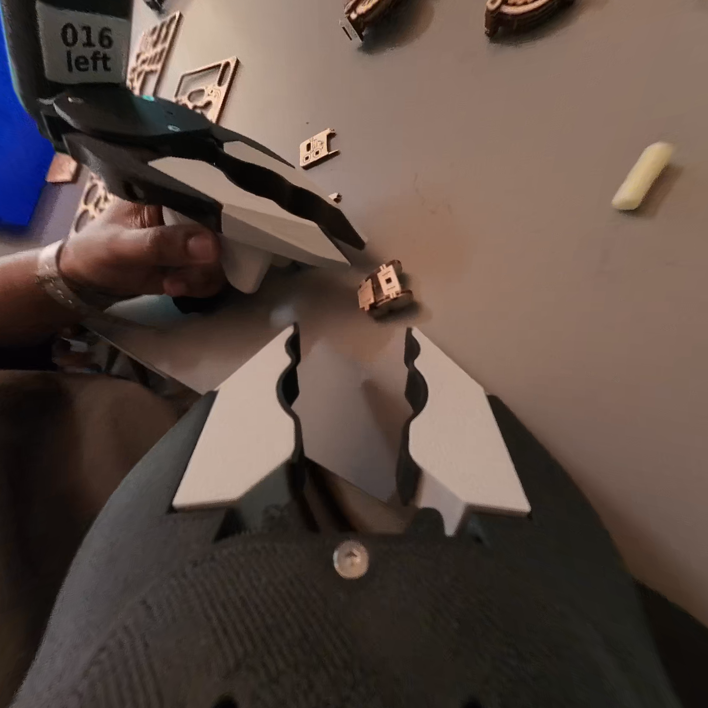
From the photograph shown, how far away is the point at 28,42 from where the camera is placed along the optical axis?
129 mm

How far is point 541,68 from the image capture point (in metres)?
0.159

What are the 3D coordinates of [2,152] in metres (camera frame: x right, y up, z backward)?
(-0.492, 0.282, -0.416)

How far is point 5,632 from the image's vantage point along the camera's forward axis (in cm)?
12.1

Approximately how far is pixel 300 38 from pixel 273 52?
31 mm

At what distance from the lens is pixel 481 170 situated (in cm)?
16.4

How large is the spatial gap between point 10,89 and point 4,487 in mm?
572

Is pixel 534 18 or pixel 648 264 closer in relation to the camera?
pixel 648 264

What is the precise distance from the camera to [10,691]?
11.0 cm

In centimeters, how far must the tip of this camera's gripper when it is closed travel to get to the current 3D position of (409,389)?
5.4

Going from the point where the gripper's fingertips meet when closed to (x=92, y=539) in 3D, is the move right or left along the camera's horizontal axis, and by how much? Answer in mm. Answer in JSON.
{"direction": "left", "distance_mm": 49}

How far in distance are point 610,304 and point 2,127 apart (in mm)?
720

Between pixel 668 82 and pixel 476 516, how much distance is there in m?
0.207

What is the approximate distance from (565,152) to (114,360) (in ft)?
5.871

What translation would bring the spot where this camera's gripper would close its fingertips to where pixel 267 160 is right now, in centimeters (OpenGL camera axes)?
(-5.0, 9.8, -1.9)

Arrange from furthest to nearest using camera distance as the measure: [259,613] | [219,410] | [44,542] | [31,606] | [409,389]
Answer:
[44,542] → [31,606] → [409,389] → [219,410] → [259,613]

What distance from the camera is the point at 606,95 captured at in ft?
0.470

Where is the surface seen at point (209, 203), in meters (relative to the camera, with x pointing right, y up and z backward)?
(-0.064, 0.067, -0.132)

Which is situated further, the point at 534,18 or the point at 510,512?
the point at 534,18

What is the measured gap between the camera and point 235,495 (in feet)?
0.208

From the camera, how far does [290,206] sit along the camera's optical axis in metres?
0.169

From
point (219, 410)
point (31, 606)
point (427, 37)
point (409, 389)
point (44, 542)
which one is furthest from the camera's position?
point (427, 37)

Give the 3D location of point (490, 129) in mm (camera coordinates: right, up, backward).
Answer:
(76, 125, -166)

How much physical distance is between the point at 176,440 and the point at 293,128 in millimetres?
259

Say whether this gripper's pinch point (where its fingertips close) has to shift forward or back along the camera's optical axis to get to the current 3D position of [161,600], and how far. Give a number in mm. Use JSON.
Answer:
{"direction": "back", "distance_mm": 108}

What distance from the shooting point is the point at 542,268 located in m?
0.142

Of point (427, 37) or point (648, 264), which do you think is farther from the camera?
point (427, 37)
